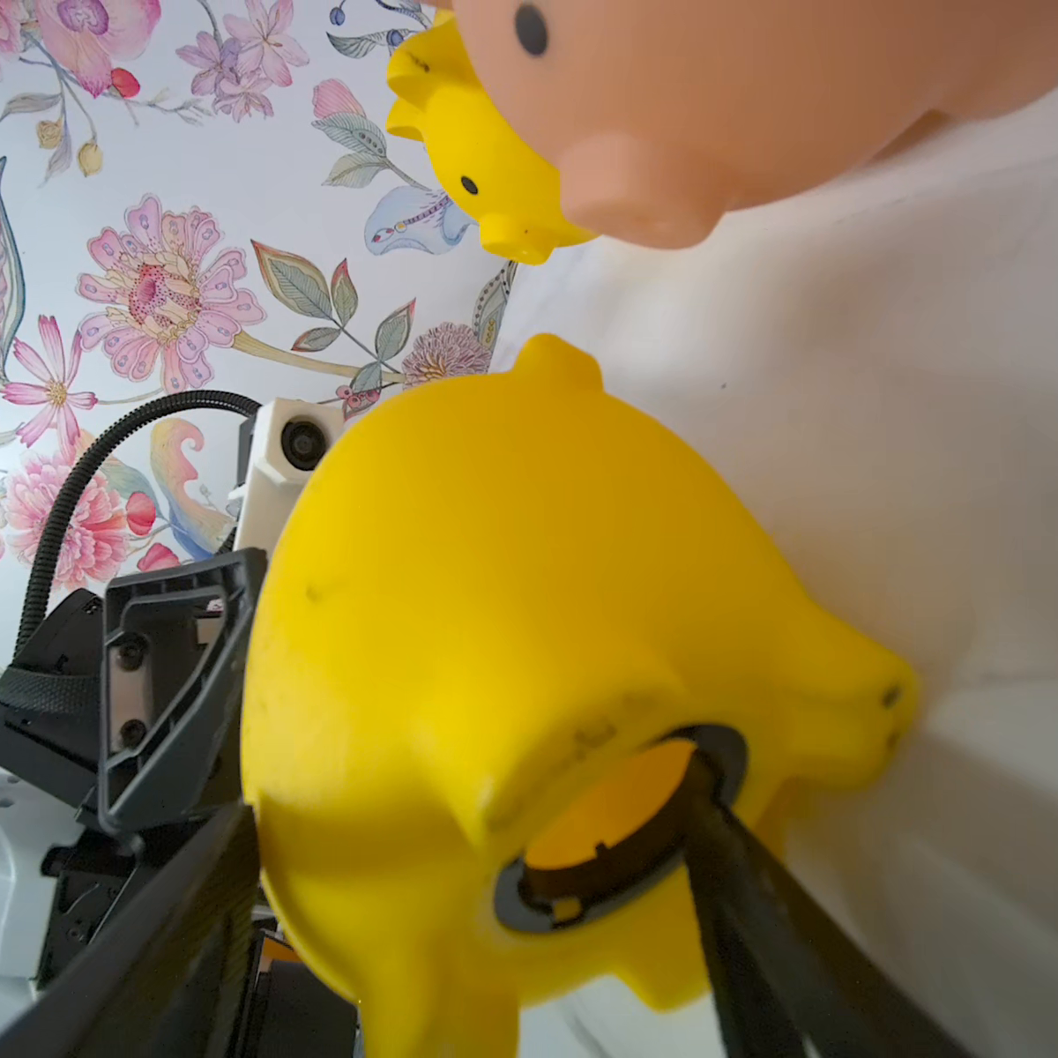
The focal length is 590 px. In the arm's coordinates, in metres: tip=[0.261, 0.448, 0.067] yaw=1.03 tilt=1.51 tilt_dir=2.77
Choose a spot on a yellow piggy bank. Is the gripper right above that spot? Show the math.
Yellow piggy bank: pixel (505, 597)
Spot straight below the gripper: (768, 902)
Offset right in the picture: about 0.044 m (measured parallel to the ground, though from here the point appears left of the landing spot)
Offset up in the picture: about 0.006 m
Picture right, in the arm's axes = (cos(yaw), sin(yaw)) = (cos(1.03), sin(1.03)) = (0.515, 0.857)
Picture up, in the arm's axes = (-sin(yaw), cos(yaw)) = (-0.857, 0.515)
Move = offset right * picture right + offset up * picture up = 0.044 * (0.515, 0.857) + 0.006 * (-0.857, 0.515) = (0.018, 0.041) m
Target = tip + move = (0.261, 0.448) + (0.018, 0.041) = (0.279, 0.489) m
Length of the move = sqrt(0.018^2 + 0.041^2) = 0.045 m
Lined up (within 0.02 m)? 0.045 >= 0.02, so no
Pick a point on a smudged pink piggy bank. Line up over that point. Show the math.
Smudged pink piggy bank: pixel (694, 108)
Spot straight below the gripper: (768, 902)
Offset right in the picture: about 0.096 m (measured parallel to the ground, though from here the point appears left of the landing spot)
Offset up in the picture: about 0.059 m
Picture right, in the arm's axes = (cos(yaw), sin(yaw)) = (cos(1.03), sin(1.03)) = (0.515, 0.857)
Picture up, in the arm's axes = (-sin(yaw), cos(yaw)) = (-0.857, 0.515)
Move = offset right * picture right + offset up * picture up = 0.096 * (0.515, 0.857) + 0.059 * (-0.857, 0.515) = (-0.001, 0.113) m
Target = tip + move = (0.261, 0.448) + (-0.001, 0.113) = (0.260, 0.561) m
Length of the move = sqrt((-0.001)^2 + 0.113^2) = 0.113 m
Already lined up (within 0.02 m)? 0.113 >= 0.02, so no
